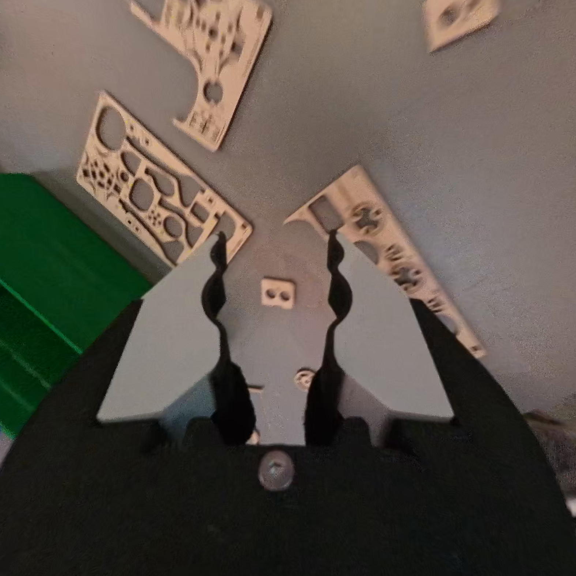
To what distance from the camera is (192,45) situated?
18.6 centimetres

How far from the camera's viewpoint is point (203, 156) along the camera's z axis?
22.4 cm

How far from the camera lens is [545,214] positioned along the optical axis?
0.574 ft

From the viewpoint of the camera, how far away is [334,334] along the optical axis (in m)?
0.08

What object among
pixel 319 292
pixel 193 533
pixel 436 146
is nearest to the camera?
pixel 193 533

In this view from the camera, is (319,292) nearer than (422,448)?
No

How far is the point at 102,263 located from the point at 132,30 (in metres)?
0.19

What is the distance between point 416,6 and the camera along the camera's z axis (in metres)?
0.15

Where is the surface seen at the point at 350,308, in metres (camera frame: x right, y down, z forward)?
(0.019, 0.006, 0.091)

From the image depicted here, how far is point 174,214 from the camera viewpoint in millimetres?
252

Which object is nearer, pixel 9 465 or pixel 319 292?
pixel 9 465

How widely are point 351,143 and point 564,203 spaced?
0.13m

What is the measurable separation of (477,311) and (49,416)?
238 mm

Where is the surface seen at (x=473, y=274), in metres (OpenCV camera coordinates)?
(0.126, -0.010, 0.203)

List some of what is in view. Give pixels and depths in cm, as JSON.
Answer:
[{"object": "flat grey tabletop", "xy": [423, 112], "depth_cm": 16.9}]

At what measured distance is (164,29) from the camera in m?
0.19

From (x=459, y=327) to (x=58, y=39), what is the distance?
1.259ft

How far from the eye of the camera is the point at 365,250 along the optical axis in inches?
8.58
